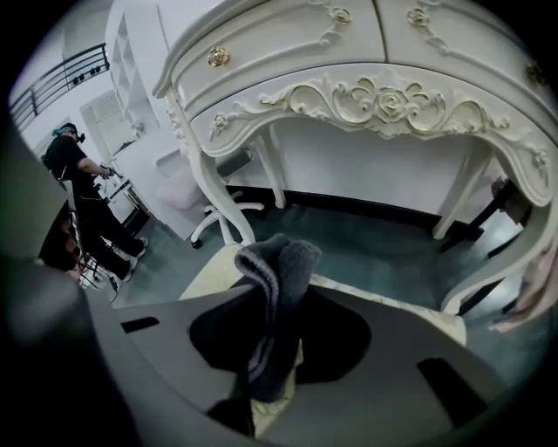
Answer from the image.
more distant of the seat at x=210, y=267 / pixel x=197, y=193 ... Pixel x=197, y=193
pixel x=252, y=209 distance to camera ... 0.974 metres
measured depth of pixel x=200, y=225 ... 0.789 metres
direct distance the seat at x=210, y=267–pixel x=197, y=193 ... 0.419 metres
